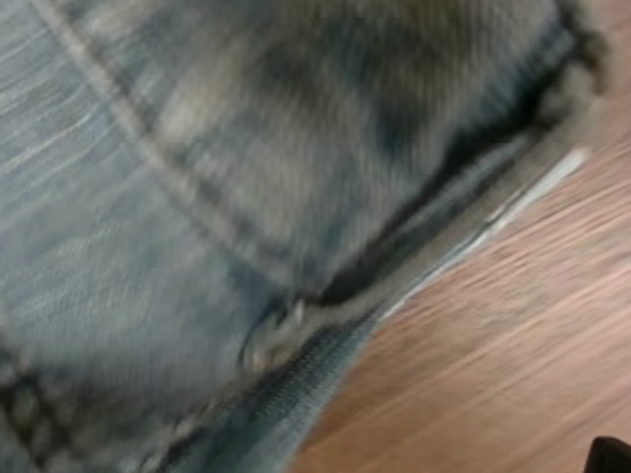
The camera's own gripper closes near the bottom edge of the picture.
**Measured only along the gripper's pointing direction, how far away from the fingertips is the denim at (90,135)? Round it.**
Approx. 6 centimeters

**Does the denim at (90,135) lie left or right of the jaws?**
Left

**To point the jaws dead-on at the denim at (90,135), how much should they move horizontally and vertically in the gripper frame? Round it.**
Left: 4 centimeters and up: 4 centimeters

